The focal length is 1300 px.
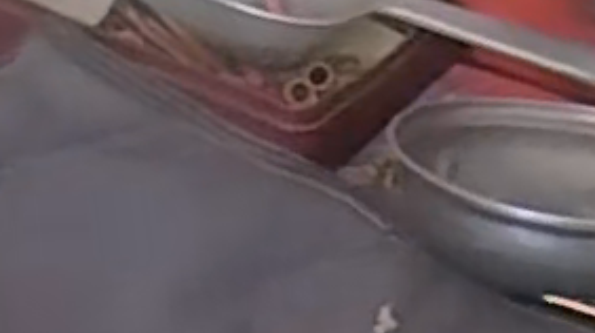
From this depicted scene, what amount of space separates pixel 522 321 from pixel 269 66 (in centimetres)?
21.8

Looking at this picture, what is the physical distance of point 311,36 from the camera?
66.1 centimetres

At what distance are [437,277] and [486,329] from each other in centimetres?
4.1

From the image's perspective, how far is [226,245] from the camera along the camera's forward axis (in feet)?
1.824

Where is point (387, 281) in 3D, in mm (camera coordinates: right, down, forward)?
(36, 47, 526)

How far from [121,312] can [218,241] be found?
5.4 cm

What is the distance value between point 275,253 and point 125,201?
0.257 ft

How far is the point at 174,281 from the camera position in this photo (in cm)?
54.4

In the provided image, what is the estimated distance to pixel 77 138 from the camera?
61.3 cm

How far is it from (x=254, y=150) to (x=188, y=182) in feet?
0.109

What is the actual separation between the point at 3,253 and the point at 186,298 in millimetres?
85

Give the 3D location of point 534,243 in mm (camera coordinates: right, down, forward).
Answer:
(91, 30, 494)

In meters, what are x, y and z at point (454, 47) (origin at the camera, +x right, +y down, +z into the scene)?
(0.077, -0.058, 0.630)

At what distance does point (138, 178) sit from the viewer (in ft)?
1.946

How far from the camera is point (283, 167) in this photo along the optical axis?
58.8 centimetres

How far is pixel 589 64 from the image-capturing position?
0.617 m

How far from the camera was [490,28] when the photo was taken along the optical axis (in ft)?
2.074

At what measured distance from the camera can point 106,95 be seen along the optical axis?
629mm
